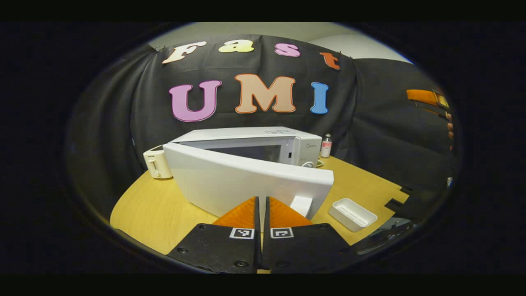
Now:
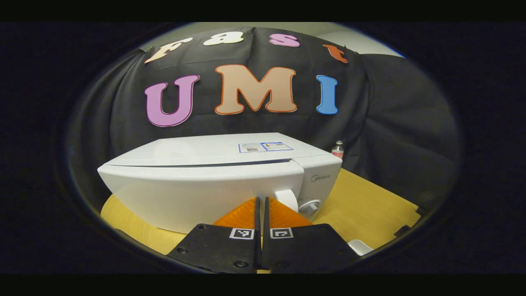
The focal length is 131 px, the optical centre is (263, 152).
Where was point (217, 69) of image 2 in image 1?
[236, 77]
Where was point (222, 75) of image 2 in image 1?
[241, 82]
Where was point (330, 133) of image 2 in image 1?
[321, 129]
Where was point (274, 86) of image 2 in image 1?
[279, 92]
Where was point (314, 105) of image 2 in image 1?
[309, 106]
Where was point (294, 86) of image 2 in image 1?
[294, 92]
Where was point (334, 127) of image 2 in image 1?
[325, 124]
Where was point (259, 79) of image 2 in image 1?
[267, 87]
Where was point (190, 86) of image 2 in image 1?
[213, 90]
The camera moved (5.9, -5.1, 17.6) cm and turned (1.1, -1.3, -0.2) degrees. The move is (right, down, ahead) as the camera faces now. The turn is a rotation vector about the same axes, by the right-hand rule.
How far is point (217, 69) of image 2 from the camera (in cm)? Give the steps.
In image 1: (236, 77)
Lens distortion: too large to triangulate
Depth by eye ≈ 42.2 cm
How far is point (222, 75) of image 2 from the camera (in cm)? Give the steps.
In image 1: (241, 82)
Lens distortion: too large to triangulate
Depth by eye ≈ 43.9 cm
